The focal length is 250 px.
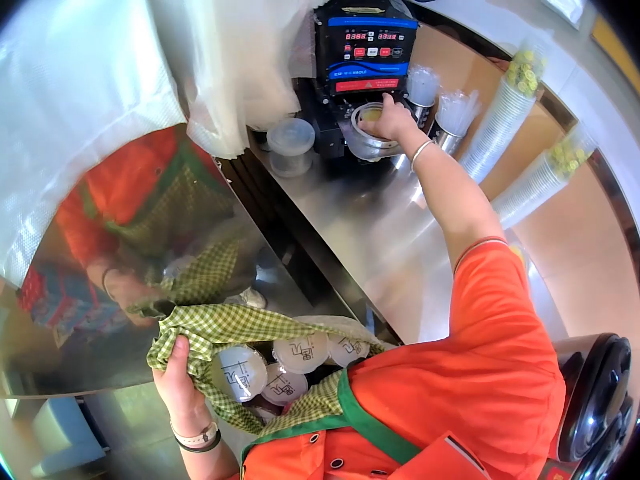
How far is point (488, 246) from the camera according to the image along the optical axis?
222mm

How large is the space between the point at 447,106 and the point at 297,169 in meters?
0.43

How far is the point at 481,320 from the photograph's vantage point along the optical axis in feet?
0.62

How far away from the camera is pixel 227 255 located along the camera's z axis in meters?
0.35

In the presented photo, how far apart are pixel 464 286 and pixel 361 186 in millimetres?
535

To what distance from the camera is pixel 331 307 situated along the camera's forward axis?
1.20m

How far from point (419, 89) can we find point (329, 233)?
0.54 meters

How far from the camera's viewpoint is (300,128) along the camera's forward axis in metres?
0.56

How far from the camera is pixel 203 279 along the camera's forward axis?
28.4 cm

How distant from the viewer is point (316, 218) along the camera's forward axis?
0.80 metres

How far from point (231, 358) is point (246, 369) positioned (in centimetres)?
2.6

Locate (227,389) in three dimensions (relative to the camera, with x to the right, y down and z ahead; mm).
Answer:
(-134, 220, 294)

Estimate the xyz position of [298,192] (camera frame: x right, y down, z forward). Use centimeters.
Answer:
(-6.3, -14.2, 72.3)

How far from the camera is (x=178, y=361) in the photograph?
0.684 feet

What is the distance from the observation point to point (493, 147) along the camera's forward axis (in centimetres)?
45.1

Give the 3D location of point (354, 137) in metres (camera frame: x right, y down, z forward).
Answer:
(0.075, -0.219, 0.492)
